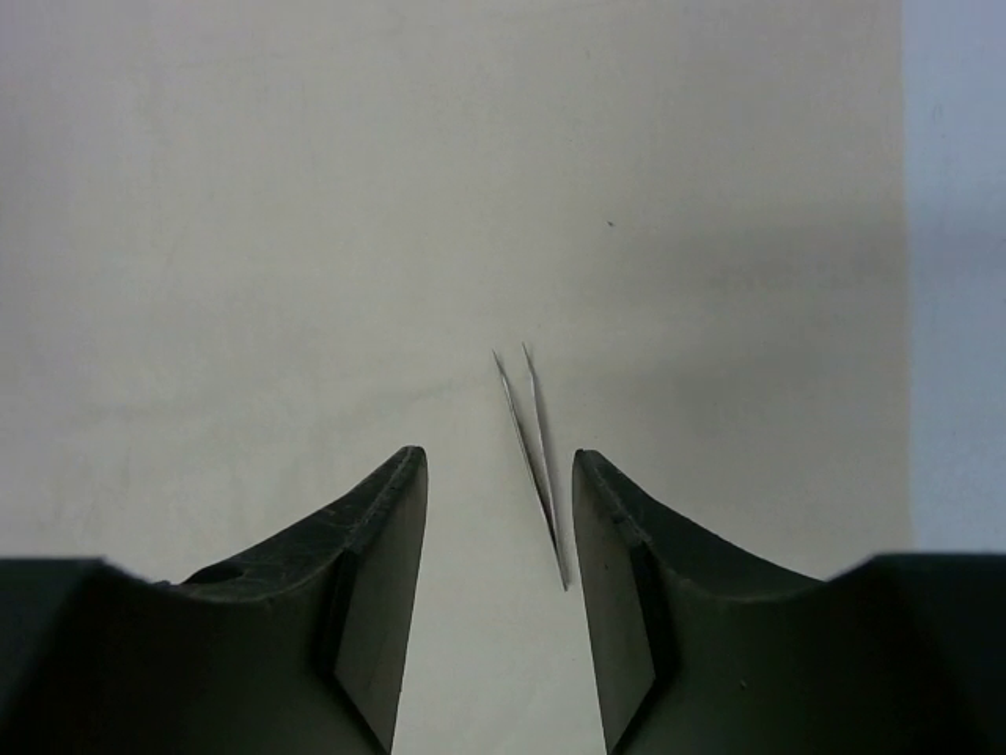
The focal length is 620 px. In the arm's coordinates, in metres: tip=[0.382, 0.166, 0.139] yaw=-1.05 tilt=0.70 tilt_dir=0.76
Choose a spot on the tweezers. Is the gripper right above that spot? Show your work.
Tweezers: pixel (536, 463)
Where the gripper would land: (546, 366)
Error right in the picture ≈ -0.003 m
Error up in the picture ≈ -0.044 m
Picture right, in the arm's axes = (cos(yaw), sin(yaw)) = (cos(-1.05), sin(-1.05)) = (0.498, -0.867)
Picture up, in the arm's axes = (-sin(yaw), cos(yaw)) = (0.867, 0.498)
Move = error right × picture right + error up × picture up = -0.003 × (0.498, -0.867) + (-0.044) × (0.867, 0.498) = (-0.040, -0.019) m
Target = tip + move = (0.382, 0.166) + (-0.040, -0.019) = (0.342, 0.147) m
Length of the move = √((-0.040)² + (-0.019)²) = 0.044 m
Lined up (within 0.02 m)? 0.044 ≥ 0.02, so no
